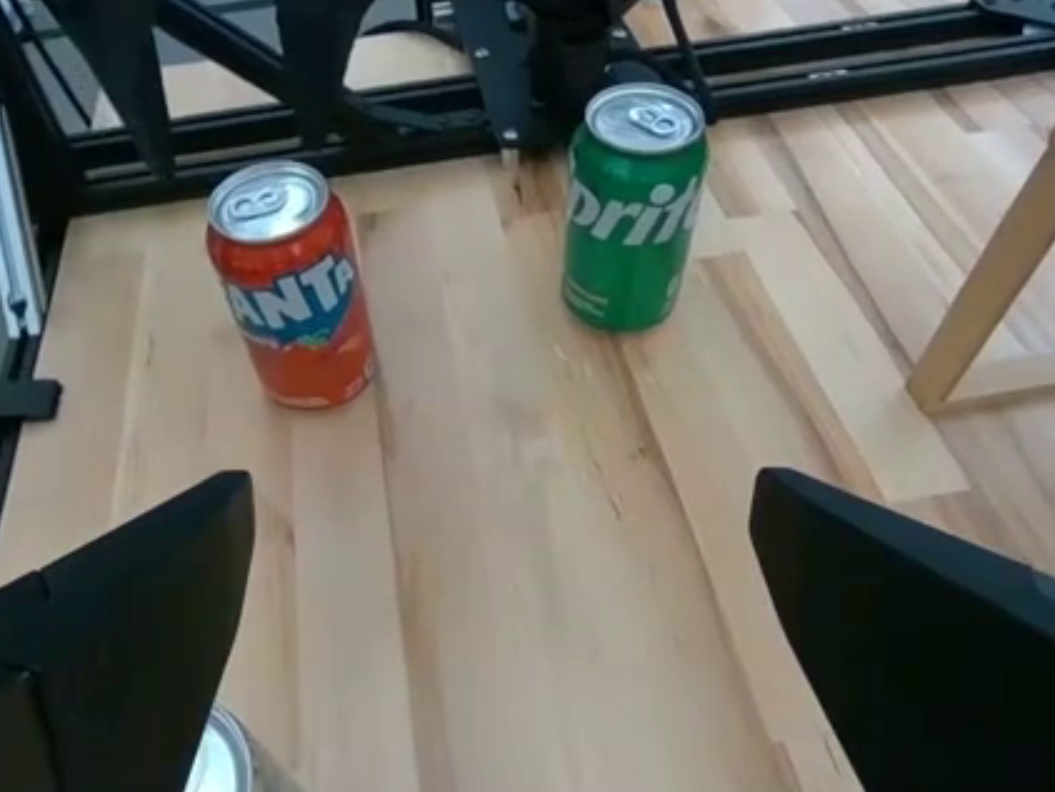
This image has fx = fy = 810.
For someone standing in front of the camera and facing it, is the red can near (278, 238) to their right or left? Right.
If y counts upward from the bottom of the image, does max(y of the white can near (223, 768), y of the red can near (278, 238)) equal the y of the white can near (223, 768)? No.
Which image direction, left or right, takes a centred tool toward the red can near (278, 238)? Left.
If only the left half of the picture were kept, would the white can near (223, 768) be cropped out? No.
